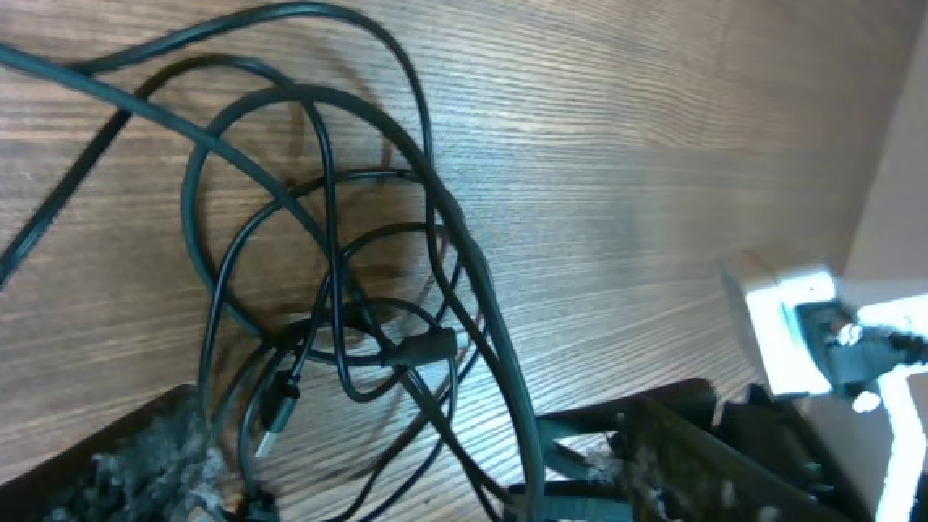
[request] am I lined up on the small plug at (x=280, y=397) to within 3.9 centimeters
Return JSON.
[reply] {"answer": false}
